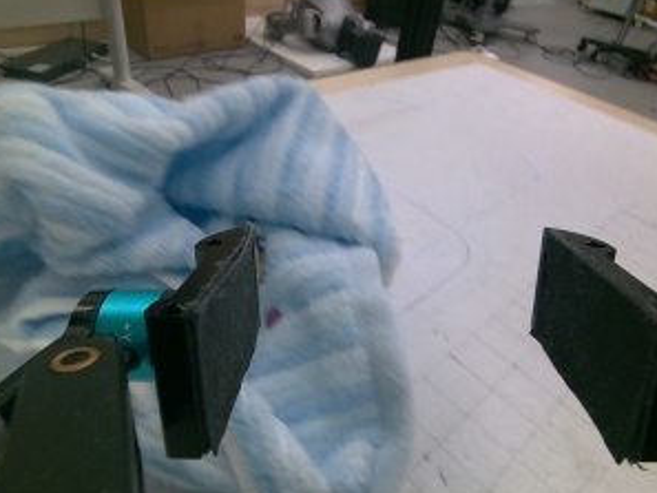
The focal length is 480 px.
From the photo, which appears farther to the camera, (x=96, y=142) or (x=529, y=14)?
(x=529, y=14)

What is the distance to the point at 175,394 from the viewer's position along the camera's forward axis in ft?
0.236

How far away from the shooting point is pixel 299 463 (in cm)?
14.9

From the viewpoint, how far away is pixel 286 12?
2.521 meters

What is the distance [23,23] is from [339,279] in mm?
1866

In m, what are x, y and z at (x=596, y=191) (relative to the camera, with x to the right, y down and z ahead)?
(0.210, -0.043, 0.365)

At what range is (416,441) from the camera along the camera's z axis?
0.617ft

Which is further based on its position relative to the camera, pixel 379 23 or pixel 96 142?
pixel 379 23

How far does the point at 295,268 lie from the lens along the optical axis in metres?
0.175

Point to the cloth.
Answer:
(105, 182)

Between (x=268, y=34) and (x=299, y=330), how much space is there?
2.656m

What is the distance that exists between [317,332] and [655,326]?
11.7 cm

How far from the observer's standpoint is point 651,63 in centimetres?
290.1

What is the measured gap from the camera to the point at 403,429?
6.42 inches

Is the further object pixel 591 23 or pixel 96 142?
pixel 591 23

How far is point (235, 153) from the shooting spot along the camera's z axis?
188mm

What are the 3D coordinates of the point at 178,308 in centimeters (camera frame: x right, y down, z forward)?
(-2.2, 0.9, 7.2)

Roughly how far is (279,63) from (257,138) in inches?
91.64
